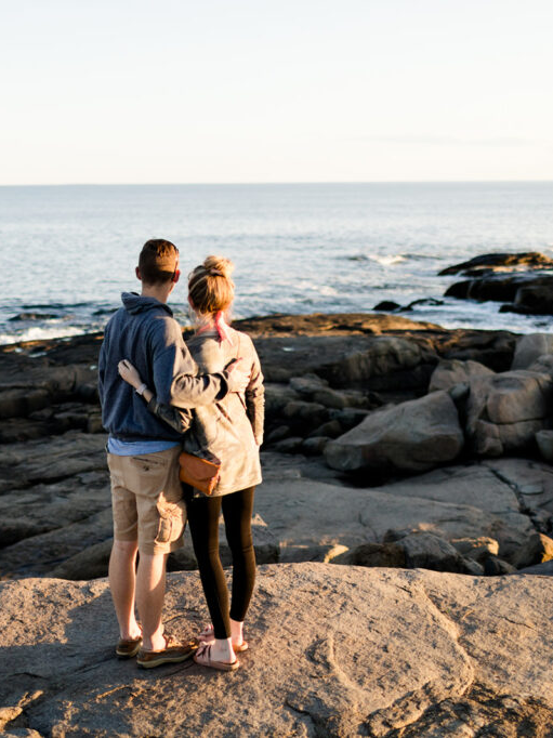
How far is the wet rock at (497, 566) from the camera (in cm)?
786.3
